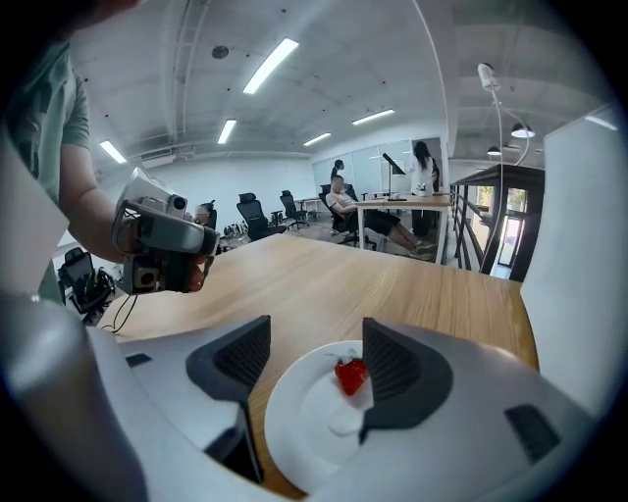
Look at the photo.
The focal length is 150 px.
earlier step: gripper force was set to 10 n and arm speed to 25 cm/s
Is the spot at (340, 180) nearer than 3.2 meters to the camera or not? True or false?
True

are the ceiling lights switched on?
yes, they're on

Range to the strawberry at (350, 375)?
~0.11 meters

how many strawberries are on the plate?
one

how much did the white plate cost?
can't tell from the photo

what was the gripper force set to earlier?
10 n

